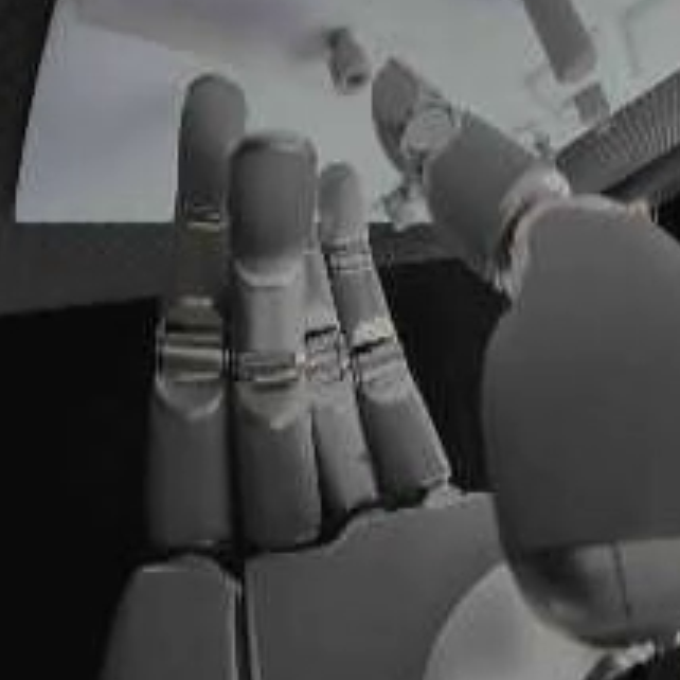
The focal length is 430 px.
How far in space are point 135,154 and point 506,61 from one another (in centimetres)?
17.0

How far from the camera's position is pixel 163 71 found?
0.124m

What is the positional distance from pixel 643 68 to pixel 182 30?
1.045 feet

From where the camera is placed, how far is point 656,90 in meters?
0.294

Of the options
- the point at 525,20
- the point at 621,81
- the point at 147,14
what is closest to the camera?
the point at 147,14

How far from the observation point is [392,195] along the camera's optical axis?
11.43 inches

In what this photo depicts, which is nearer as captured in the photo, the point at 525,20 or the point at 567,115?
the point at 525,20

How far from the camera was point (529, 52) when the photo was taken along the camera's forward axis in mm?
173

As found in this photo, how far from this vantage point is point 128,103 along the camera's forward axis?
0.432ft

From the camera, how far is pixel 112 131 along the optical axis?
0.142 m

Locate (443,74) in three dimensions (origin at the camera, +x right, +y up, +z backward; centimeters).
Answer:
(4.2, 9.3, -16.8)

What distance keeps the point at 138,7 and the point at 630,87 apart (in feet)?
1.152

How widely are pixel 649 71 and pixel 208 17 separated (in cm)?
32.9

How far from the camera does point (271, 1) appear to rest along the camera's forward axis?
106 mm

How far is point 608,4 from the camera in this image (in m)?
0.155

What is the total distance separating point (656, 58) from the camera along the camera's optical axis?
0.228 meters

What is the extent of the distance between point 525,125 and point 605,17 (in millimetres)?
100

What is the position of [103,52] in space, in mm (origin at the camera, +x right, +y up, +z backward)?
(-73, 62, -107)

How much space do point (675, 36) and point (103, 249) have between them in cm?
38.7

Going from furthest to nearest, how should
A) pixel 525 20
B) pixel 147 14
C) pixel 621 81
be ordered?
pixel 621 81, pixel 525 20, pixel 147 14

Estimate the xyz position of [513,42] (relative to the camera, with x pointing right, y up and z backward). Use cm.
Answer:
(7.2, 10.5, -15.8)
